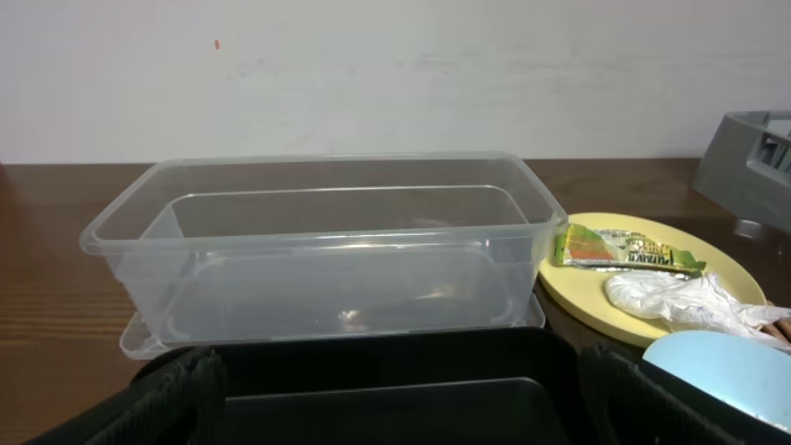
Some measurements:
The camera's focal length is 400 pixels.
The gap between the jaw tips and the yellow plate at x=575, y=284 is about 30.9 cm.
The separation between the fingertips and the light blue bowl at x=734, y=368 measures 26.3 cm.
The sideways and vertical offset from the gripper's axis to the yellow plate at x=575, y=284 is 15.9 cm to the right and 13.6 cm down.
